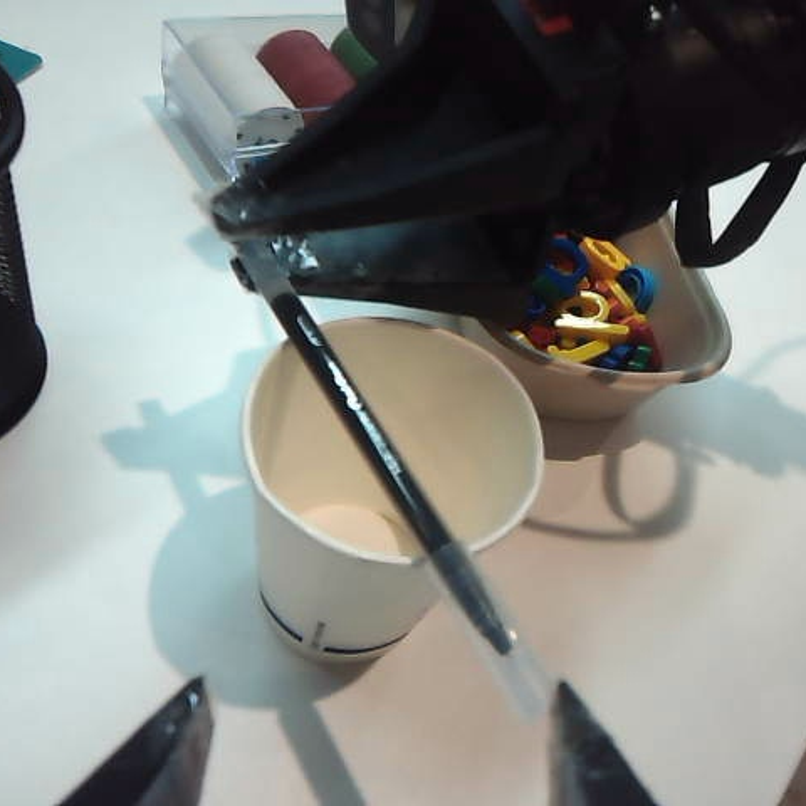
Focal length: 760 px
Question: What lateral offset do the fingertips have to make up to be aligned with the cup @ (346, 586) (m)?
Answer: left: 0.016 m

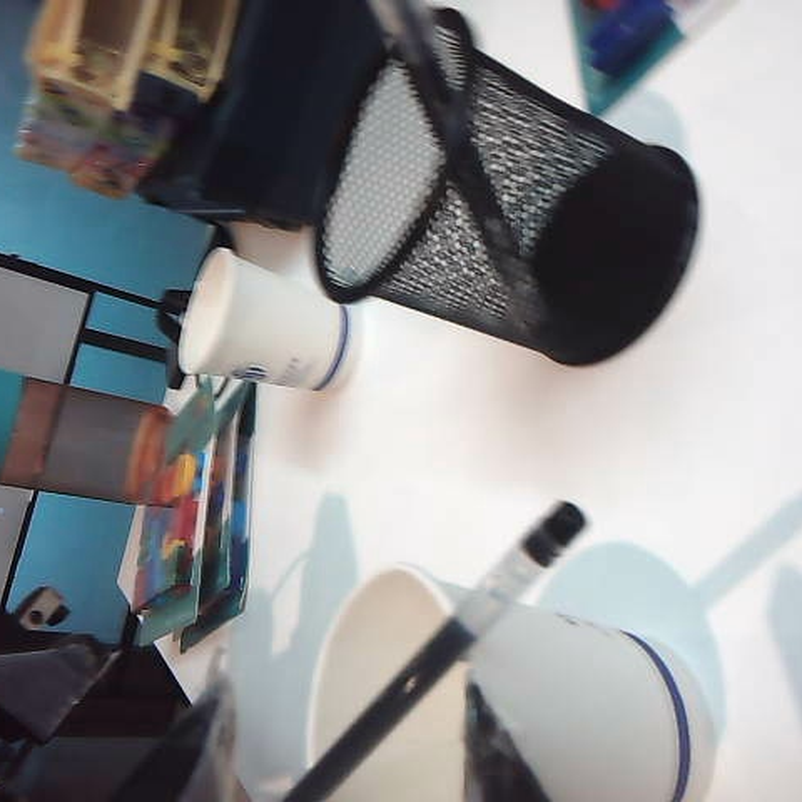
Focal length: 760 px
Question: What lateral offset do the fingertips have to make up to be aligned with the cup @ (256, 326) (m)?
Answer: left: 0.081 m

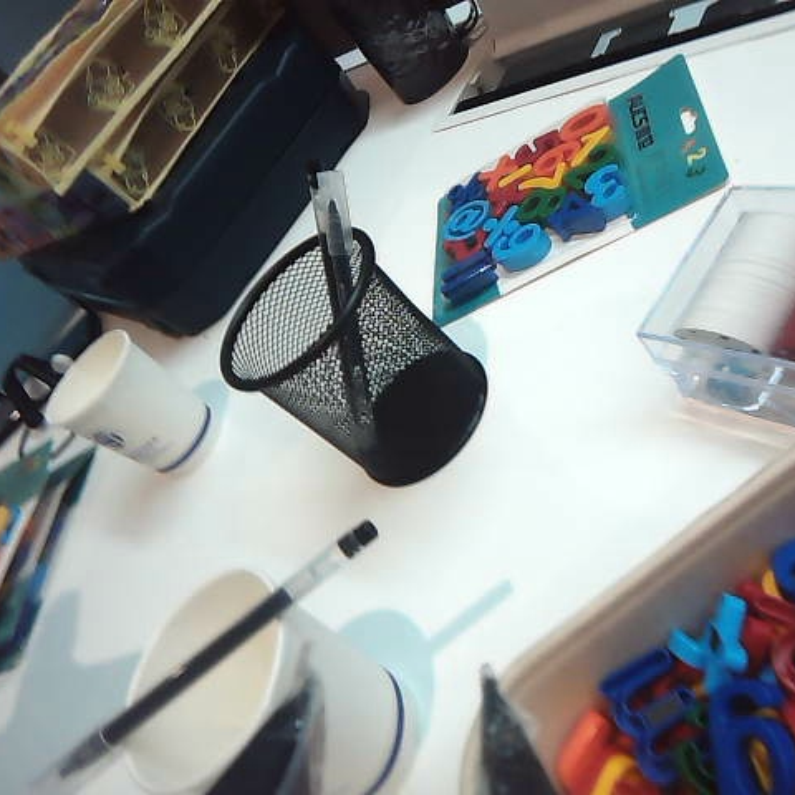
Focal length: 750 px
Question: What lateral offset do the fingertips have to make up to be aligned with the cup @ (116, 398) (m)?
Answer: left: 0.209 m

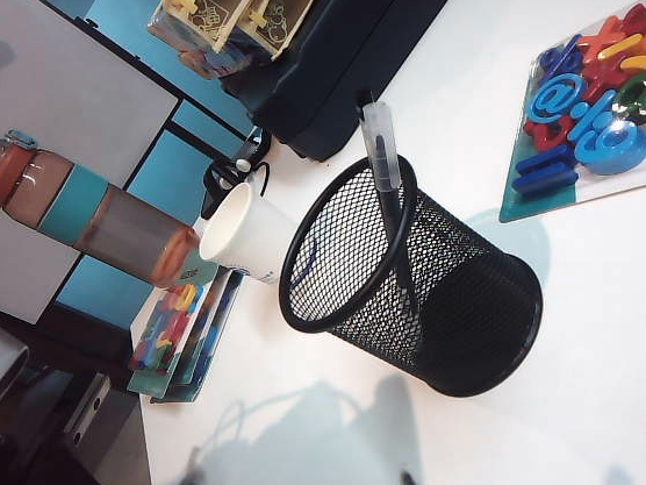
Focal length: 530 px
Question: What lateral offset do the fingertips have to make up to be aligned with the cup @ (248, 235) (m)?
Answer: left: 0.075 m

